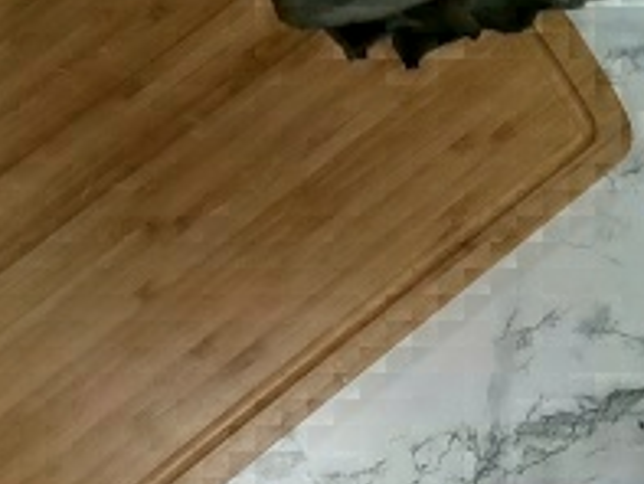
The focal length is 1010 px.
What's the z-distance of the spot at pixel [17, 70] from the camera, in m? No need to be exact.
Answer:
I'd say 0.46 m.
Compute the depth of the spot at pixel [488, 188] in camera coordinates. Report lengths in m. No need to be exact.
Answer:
About 0.47 m.
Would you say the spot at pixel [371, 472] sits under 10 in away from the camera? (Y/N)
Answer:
N
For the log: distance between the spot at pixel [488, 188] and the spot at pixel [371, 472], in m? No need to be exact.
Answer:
Close to 0.14 m.
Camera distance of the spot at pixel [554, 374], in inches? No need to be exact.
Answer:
The spot at pixel [554, 374] sits about 19 in away.
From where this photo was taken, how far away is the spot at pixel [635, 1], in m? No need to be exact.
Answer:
It's 0.51 m away.
